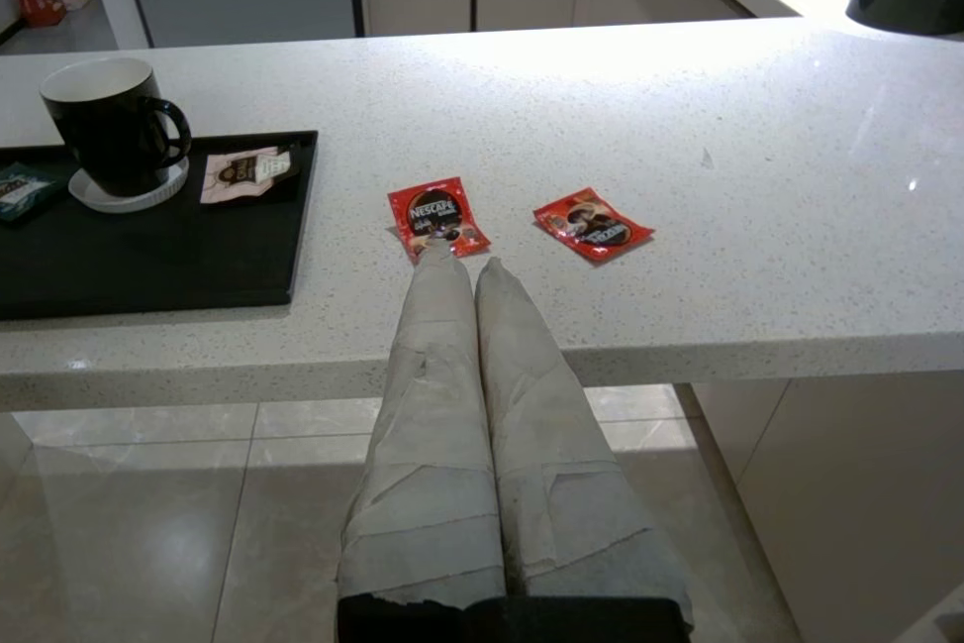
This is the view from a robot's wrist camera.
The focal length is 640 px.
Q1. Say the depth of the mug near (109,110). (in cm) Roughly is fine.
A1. 50

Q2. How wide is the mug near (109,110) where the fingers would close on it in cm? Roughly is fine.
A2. 9

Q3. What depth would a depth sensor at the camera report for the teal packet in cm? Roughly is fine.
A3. 58

